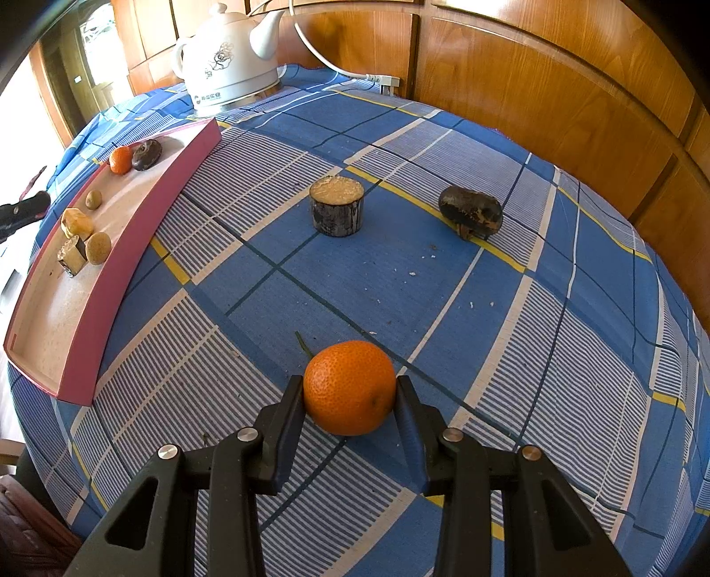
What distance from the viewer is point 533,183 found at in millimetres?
214

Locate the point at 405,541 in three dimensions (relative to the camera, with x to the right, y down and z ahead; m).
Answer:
(0.027, 0.110, 0.093)

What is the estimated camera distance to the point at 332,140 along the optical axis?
0.230 metres

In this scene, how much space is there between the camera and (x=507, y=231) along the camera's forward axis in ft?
0.599

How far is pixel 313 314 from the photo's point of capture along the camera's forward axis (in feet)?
0.488

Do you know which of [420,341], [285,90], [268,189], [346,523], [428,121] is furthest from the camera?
[285,90]

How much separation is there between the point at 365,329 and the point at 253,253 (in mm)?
88

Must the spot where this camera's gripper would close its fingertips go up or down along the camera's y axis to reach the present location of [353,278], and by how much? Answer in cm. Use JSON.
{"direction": "up", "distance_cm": 5.5}

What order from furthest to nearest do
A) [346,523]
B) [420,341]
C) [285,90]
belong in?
[285,90]
[420,341]
[346,523]

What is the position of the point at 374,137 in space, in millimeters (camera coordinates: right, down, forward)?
(26, -175, 236)

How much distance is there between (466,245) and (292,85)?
1.336 feet

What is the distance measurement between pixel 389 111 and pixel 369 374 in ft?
1.054

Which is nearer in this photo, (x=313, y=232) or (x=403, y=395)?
(x=403, y=395)

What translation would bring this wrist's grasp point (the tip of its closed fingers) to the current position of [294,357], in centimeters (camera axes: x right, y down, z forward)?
(-2.9, -1.2, 0.8)

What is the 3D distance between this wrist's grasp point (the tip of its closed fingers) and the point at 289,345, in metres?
0.038

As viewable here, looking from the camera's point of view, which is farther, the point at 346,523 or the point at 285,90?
the point at 285,90

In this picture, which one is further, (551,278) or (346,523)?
(551,278)

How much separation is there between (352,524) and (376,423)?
55 mm

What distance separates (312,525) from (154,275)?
18.4 centimetres

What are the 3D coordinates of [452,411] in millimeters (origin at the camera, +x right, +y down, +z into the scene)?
(52, 51, 125)

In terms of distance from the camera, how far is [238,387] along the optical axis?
0.128 meters

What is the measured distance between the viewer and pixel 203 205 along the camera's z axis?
190 mm

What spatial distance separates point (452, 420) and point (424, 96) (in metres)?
0.424

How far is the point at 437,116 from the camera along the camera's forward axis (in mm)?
270

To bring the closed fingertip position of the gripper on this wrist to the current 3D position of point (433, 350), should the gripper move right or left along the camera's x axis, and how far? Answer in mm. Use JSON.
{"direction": "right", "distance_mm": 44}

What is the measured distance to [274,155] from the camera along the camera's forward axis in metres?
0.219

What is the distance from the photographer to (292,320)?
5.78 inches
